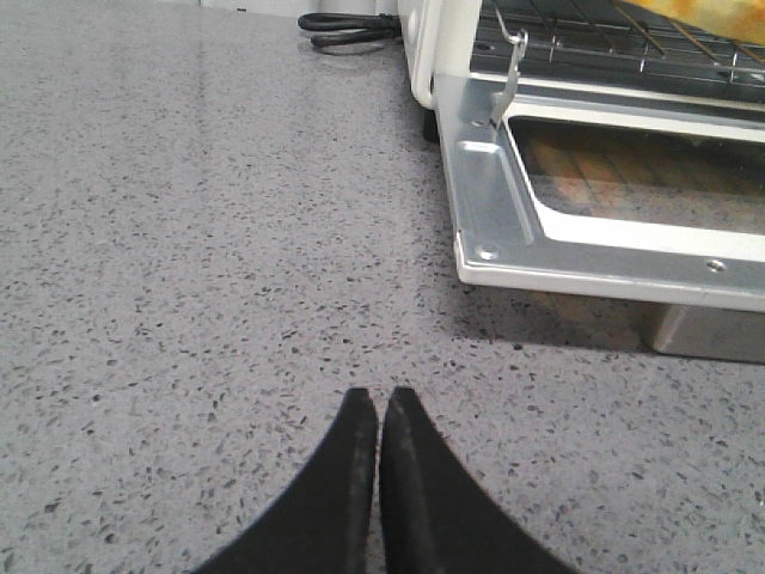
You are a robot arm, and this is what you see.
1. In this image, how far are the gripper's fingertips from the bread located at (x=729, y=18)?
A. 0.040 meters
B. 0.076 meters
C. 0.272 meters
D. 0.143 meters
C
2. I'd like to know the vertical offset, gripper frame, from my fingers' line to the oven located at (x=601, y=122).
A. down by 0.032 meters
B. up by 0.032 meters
B
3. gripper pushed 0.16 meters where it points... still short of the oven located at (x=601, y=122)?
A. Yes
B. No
A
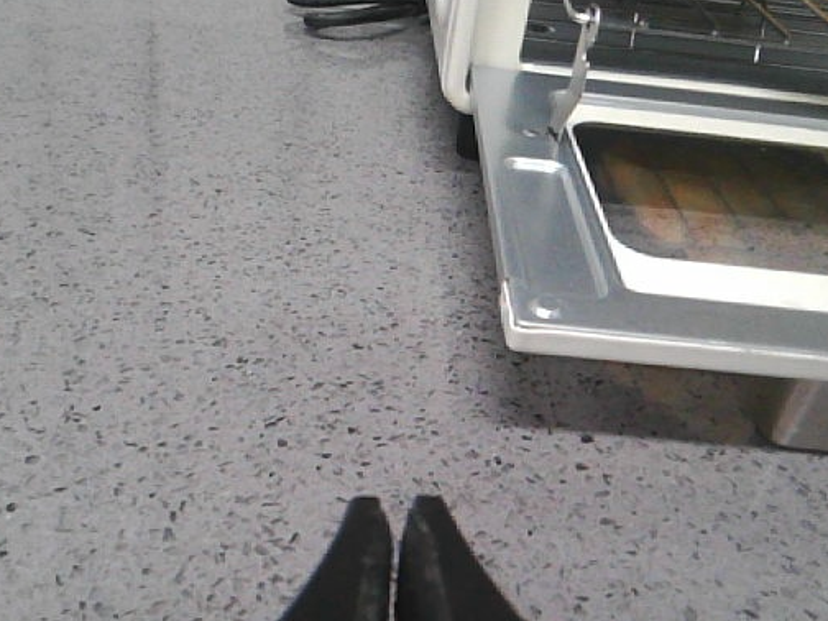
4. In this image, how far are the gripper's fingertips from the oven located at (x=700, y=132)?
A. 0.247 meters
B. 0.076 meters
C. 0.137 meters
A
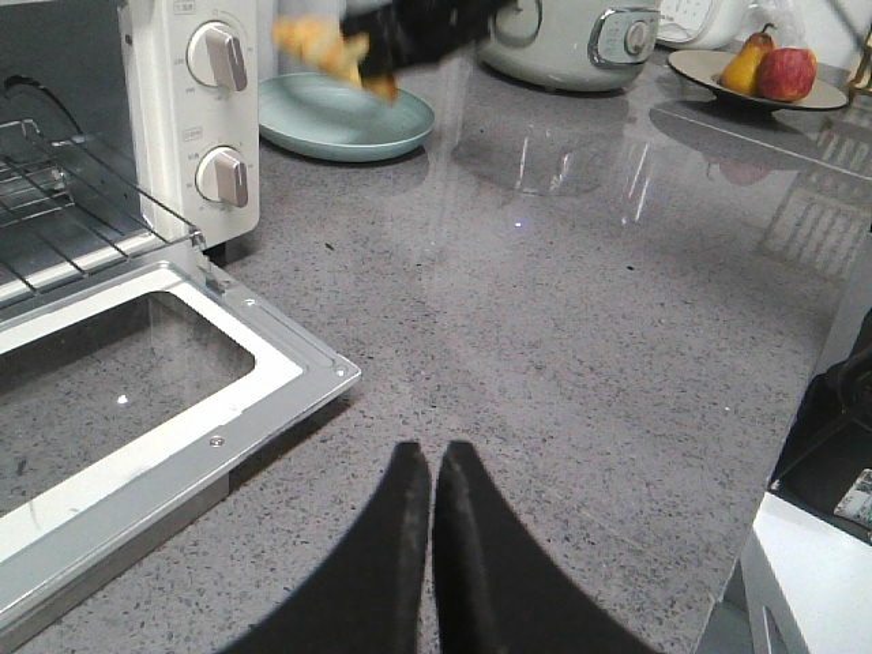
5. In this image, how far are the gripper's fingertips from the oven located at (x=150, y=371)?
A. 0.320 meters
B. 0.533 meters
A
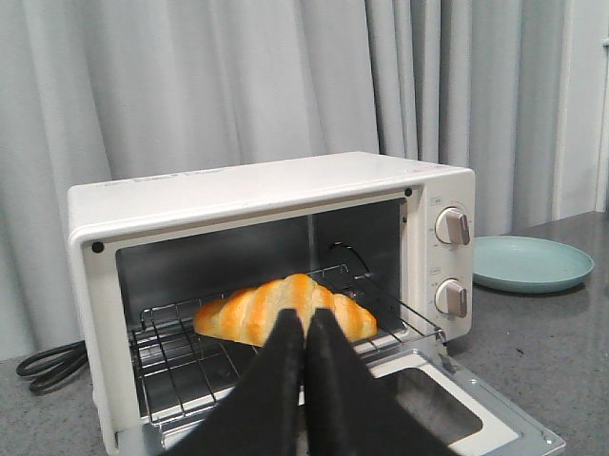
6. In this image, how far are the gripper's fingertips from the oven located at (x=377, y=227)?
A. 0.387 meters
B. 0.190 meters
A
